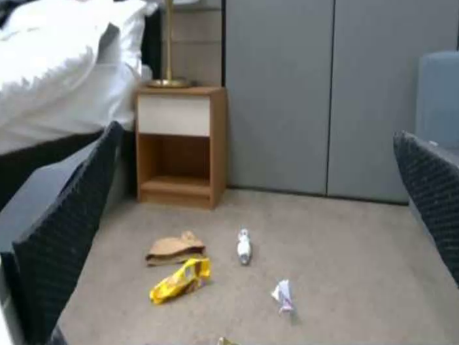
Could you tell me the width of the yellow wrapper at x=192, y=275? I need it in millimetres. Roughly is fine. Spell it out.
Sixty-seven millimetres.
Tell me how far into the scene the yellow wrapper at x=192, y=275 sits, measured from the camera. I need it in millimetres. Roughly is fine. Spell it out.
Nine hundred fifty millimetres.
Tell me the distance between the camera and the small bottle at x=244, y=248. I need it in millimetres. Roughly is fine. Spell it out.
One thousand one hundred nine millimetres.
